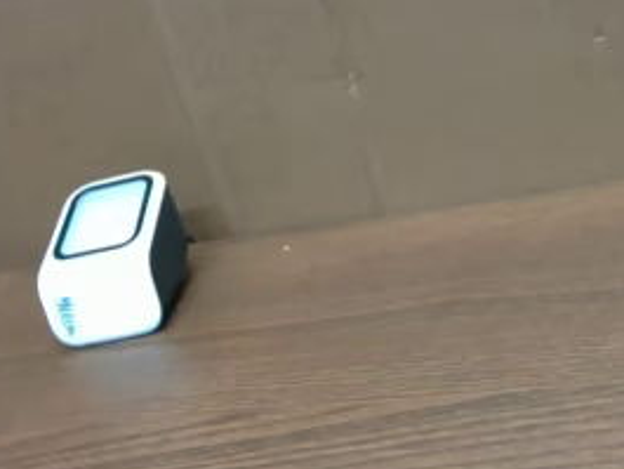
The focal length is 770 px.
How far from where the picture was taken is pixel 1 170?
0.767 meters

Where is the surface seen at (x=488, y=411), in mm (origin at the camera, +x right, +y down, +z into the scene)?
(92, 91, 387)

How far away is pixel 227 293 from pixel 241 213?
0.394ft

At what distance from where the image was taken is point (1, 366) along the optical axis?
23.73 inches

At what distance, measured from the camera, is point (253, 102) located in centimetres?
65.1

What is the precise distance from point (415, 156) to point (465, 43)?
0.336ft

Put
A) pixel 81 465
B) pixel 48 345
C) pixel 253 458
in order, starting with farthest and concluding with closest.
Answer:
1. pixel 48 345
2. pixel 81 465
3. pixel 253 458

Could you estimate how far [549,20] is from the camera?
21.62 inches

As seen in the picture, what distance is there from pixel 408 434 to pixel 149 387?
197mm

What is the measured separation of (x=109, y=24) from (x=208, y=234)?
0.664ft

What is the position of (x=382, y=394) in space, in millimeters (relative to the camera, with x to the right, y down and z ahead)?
(41, 90, 427)

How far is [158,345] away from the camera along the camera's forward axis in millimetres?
559

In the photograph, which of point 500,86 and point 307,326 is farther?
point 500,86

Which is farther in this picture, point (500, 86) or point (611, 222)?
point (500, 86)

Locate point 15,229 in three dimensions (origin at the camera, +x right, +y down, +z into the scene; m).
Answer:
(-0.296, -0.004, 0.797)

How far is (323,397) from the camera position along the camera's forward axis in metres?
0.444

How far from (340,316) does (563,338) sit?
158 millimetres

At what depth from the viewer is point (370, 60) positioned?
60.3 cm

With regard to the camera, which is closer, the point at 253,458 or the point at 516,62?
the point at 253,458

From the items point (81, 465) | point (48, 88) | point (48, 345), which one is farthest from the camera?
point (48, 88)

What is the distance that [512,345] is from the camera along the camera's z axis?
432mm

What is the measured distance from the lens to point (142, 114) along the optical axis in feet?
2.256

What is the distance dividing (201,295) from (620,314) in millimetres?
327
